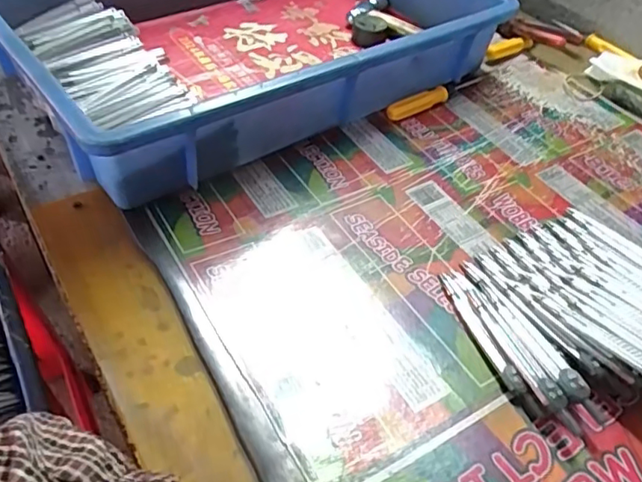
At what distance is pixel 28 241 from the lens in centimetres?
122.3

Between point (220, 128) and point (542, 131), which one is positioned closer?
point (220, 128)

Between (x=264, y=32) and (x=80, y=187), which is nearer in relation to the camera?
(x=80, y=187)

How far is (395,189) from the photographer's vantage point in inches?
18.38

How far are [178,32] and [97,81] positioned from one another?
143mm

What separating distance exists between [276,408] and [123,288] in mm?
132

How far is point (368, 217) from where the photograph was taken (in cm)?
44.2

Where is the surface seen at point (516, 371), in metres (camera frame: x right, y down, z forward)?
(0.117, 0.078, 0.351)

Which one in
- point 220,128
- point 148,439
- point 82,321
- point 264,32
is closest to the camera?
point 148,439

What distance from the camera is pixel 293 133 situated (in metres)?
0.462

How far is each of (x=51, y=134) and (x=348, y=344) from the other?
1.035 ft

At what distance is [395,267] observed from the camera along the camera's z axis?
0.411m

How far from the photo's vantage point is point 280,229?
1.388 ft

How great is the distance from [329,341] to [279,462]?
8.2 cm

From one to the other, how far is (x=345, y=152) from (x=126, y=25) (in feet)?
0.795

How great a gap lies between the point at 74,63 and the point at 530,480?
1.557ft

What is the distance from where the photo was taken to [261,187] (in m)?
0.455

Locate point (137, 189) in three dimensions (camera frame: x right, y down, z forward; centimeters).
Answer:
(-13.2, -3.7, 41.2)

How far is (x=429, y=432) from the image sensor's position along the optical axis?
32.9 cm

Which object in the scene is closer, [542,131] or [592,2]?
[542,131]

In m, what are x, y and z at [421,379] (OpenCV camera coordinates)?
(0.060, 0.082, 0.350)

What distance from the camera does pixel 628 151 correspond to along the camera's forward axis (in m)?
0.527

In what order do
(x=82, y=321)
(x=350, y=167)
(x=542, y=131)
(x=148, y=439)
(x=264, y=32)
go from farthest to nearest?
(x=264, y=32), (x=542, y=131), (x=350, y=167), (x=82, y=321), (x=148, y=439)
